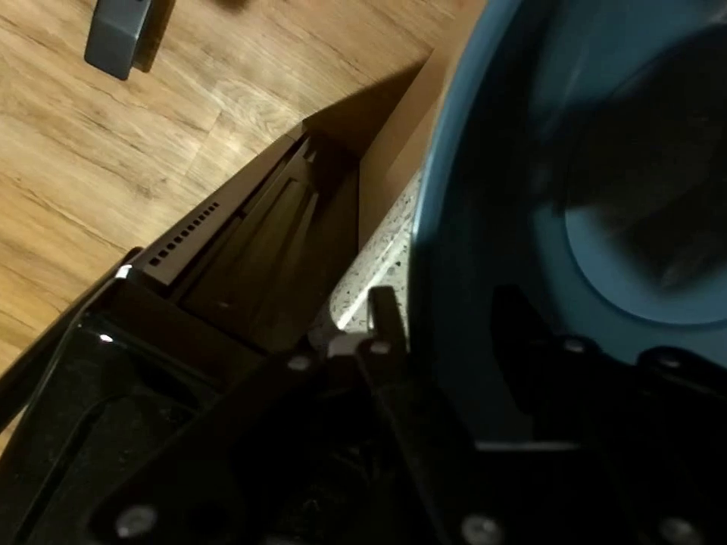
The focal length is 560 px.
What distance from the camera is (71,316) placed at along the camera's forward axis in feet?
0.973

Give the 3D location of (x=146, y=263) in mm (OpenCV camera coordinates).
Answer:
(-109, -5, 277)

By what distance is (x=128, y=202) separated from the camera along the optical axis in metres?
1.121

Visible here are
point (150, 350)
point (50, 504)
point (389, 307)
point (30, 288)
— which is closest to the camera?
point (389, 307)

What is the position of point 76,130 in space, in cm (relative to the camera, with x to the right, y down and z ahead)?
(-55.9, -27.6, 106.8)

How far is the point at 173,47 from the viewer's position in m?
1.017

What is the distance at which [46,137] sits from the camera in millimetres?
1071

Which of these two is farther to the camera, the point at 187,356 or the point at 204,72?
the point at 204,72

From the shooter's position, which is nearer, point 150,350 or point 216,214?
point 150,350

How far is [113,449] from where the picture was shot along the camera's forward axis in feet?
0.803

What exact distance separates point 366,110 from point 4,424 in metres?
0.853

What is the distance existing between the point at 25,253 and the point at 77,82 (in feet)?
1.254

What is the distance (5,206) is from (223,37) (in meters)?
0.570

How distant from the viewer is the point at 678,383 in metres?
0.115

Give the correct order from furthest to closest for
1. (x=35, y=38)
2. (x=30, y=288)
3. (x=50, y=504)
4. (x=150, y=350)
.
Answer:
(x=30, y=288)
(x=35, y=38)
(x=50, y=504)
(x=150, y=350)

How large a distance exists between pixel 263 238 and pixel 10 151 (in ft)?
3.105

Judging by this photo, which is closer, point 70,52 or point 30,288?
point 70,52

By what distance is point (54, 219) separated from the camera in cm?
113.2

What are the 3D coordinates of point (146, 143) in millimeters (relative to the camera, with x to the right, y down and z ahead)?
(-426, -253, 1079)

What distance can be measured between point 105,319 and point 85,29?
38.87 inches

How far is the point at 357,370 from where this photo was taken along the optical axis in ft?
0.411

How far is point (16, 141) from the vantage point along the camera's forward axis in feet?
3.521

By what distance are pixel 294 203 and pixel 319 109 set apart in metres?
0.586
